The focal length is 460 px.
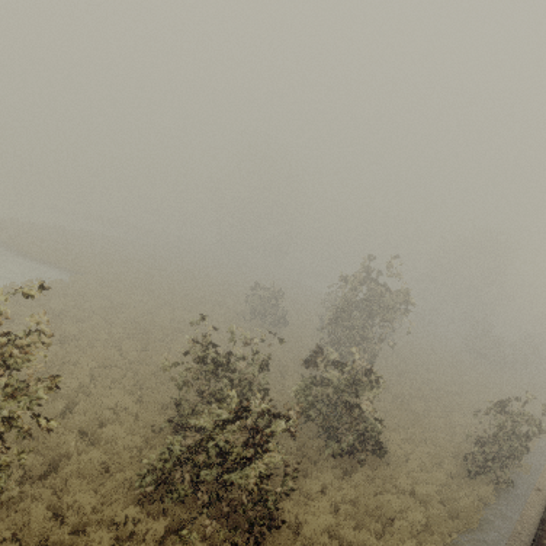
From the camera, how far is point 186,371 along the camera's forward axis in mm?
12087

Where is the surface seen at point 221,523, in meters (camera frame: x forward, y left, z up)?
(9.92, 1.15, -5.64)

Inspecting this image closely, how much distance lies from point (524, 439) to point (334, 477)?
7.19 m

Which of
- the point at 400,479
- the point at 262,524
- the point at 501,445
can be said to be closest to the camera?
the point at 262,524

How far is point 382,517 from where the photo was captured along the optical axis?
11526 millimetres

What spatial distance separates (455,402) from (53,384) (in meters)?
22.8

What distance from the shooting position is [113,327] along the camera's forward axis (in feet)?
70.4

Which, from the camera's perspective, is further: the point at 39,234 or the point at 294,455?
the point at 39,234

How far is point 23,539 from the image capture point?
829 cm

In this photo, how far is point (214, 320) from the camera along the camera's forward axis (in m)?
28.1

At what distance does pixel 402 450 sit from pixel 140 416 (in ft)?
29.4

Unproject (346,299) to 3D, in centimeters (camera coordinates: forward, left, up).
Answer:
(2201, -357, -139)

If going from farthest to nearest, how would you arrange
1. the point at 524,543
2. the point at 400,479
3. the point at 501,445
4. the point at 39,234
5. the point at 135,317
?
the point at 39,234 → the point at 135,317 → the point at 501,445 → the point at 400,479 → the point at 524,543

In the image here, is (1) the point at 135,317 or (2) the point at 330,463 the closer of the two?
(2) the point at 330,463

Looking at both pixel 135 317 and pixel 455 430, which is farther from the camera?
pixel 135 317

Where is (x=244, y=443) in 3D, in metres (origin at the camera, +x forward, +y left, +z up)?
(8.73, 0.54, -3.33)

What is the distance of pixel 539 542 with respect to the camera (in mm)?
2291

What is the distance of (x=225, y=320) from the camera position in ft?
94.3

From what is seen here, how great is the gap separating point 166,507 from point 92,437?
387cm
